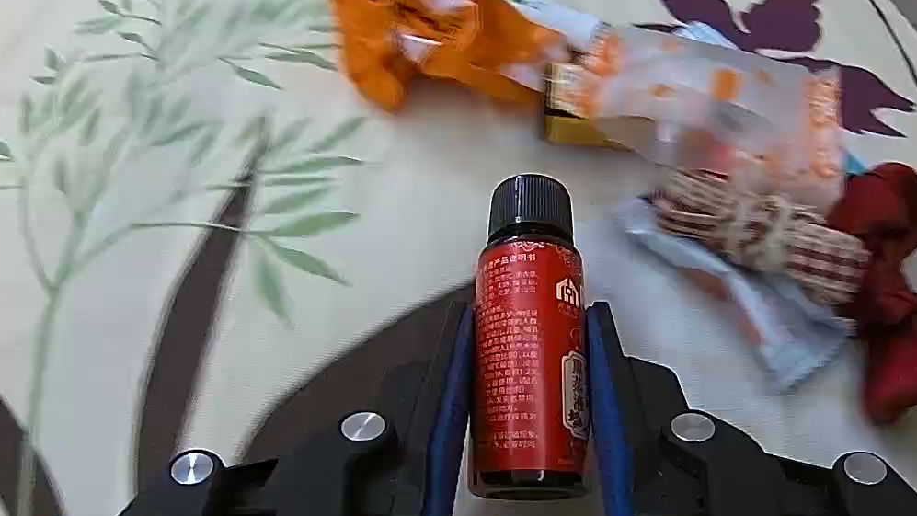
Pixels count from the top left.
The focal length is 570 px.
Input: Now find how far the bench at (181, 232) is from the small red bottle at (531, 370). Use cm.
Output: It comes to 11.2 cm.
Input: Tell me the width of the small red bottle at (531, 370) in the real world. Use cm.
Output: It measures about 2.2 cm.
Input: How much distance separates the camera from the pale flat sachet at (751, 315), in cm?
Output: I'd estimate 12.7 cm.
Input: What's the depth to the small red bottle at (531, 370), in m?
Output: About 0.099 m from the camera.
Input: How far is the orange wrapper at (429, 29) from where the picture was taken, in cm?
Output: Close to 15.9 cm.
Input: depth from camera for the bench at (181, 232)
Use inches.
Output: Close to 5.6 in.
